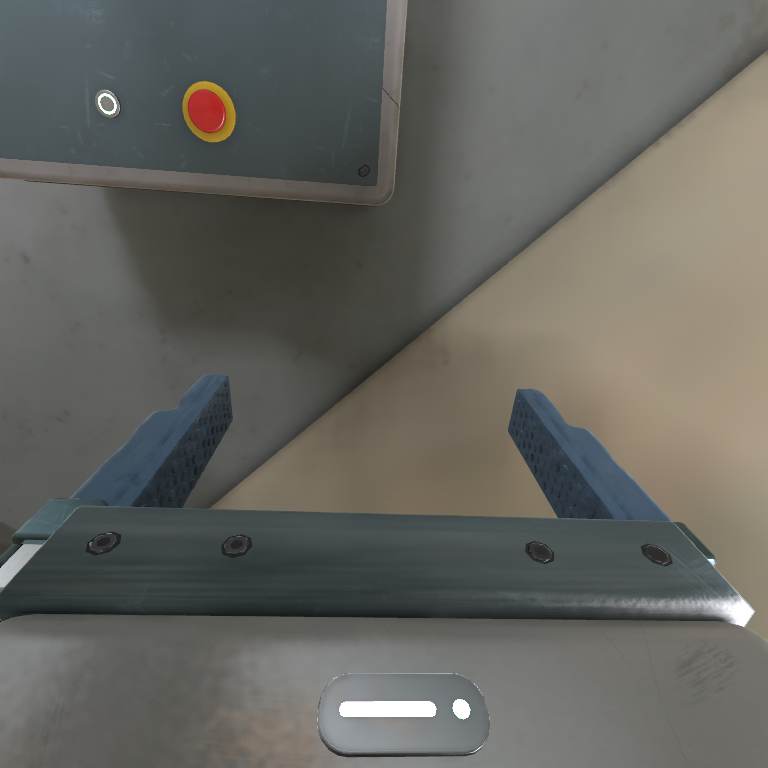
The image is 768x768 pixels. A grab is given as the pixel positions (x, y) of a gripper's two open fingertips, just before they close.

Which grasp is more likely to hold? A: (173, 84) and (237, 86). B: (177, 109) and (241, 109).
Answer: B

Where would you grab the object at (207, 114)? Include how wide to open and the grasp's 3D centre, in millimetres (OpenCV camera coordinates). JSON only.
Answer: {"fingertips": [[203, 144], [217, 79]], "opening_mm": 56, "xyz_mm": [-160, -249, 379]}

